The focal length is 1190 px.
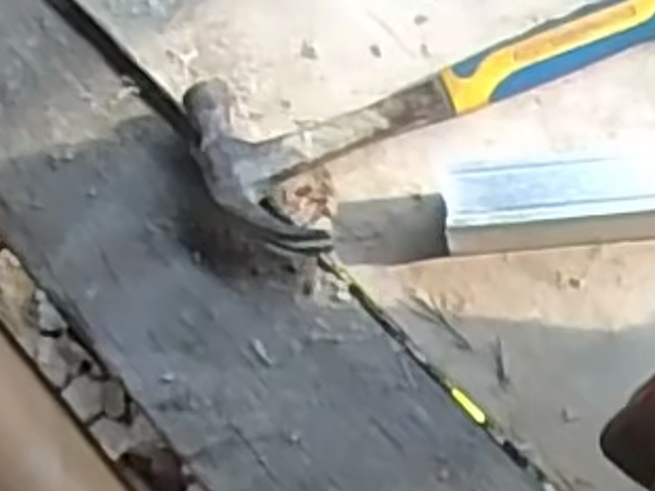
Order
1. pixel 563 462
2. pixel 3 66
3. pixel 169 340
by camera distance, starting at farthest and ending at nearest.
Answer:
1. pixel 3 66
2. pixel 169 340
3. pixel 563 462

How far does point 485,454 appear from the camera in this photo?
22.06 inches

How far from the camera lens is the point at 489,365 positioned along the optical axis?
0.57 metres

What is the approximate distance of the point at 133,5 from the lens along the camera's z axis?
698mm

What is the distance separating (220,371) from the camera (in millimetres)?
603

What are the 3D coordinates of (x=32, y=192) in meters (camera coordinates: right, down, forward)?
(-0.157, -0.029, 0.667)

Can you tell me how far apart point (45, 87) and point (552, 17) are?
29.0cm

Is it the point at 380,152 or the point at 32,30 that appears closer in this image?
the point at 380,152

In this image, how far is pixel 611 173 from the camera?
563 millimetres

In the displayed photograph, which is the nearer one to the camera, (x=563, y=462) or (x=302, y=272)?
(x=563, y=462)

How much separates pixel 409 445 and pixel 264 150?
6.63 inches

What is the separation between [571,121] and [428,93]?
0.08 meters

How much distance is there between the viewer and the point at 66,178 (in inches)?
26.39

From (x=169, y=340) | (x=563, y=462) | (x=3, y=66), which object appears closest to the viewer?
(x=563, y=462)

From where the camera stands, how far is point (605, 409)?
21.59 inches

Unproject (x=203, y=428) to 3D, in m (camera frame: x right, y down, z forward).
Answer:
(-0.059, 0.089, 0.592)

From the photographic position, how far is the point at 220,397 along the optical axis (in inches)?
23.52

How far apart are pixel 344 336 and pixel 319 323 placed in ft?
0.05

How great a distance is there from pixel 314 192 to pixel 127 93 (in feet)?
0.43

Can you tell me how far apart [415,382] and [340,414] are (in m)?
0.04

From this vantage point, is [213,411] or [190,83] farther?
[190,83]

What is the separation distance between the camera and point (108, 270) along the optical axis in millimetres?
637

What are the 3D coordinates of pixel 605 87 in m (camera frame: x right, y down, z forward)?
(0.149, -0.085, 0.624)
